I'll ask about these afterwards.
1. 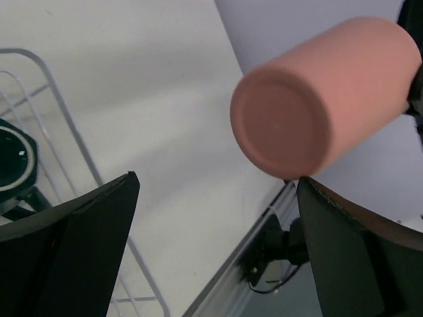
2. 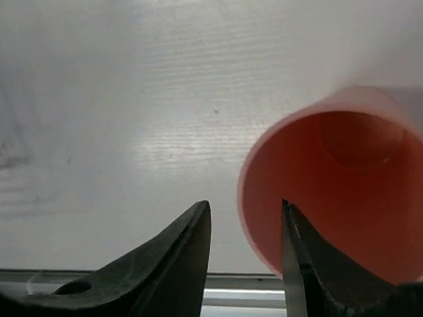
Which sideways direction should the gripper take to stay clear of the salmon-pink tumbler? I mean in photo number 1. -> Left.
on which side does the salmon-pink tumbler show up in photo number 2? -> Right.
